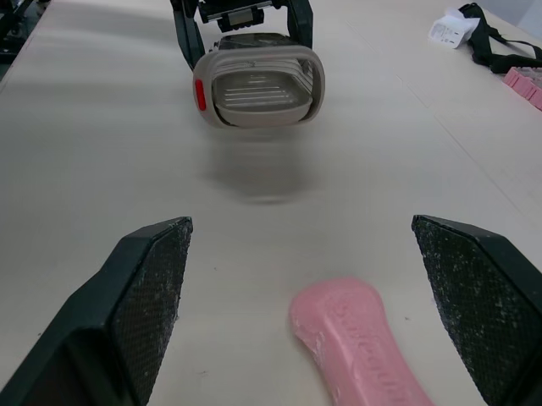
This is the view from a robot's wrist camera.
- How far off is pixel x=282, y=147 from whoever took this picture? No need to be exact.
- 0.27 m.
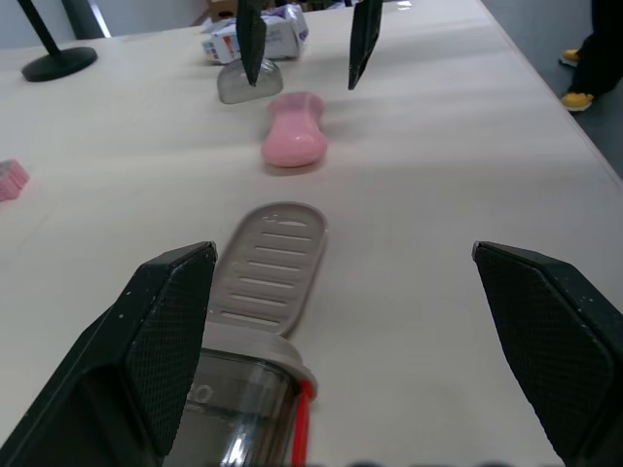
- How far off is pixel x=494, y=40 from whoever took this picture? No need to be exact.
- 0.42 m.
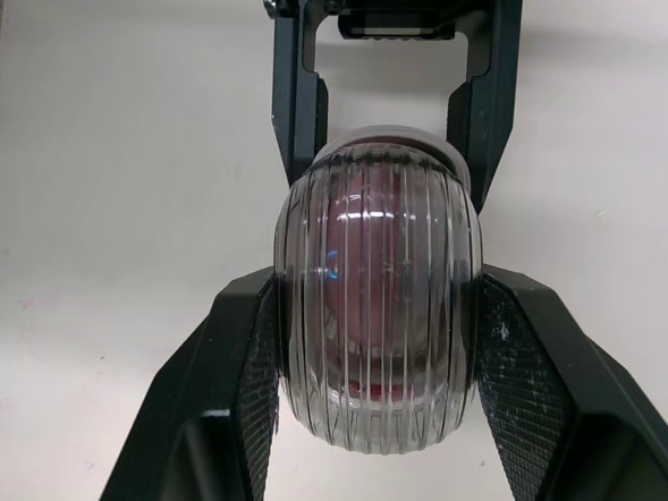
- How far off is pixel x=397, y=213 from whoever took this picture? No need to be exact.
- 0.08 m.
